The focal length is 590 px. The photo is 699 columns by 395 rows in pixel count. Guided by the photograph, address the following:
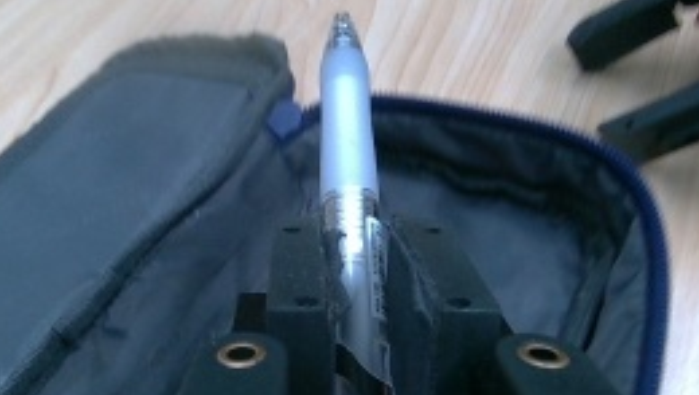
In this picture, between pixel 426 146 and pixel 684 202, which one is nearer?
pixel 426 146

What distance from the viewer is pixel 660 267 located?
0.147m

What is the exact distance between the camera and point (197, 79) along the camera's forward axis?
0.675 ft

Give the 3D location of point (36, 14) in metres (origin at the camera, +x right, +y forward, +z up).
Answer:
(-0.152, 0.275, 0.089)

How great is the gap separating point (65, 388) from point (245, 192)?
7.7 centimetres

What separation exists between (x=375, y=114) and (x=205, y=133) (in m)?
0.056

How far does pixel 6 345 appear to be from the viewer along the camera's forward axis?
145mm

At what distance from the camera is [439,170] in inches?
8.33

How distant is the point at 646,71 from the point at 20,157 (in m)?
0.265

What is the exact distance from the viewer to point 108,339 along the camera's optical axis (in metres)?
0.148

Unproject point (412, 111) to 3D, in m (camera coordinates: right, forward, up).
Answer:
(0.020, 0.194, 0.028)

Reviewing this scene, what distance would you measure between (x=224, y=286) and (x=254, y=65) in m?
0.077

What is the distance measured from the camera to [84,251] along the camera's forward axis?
0.162m

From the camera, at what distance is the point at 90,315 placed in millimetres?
144

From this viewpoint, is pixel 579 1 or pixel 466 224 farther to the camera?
pixel 579 1

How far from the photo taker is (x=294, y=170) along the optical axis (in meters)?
0.201

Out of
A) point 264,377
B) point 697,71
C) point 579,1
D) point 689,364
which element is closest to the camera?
point 264,377
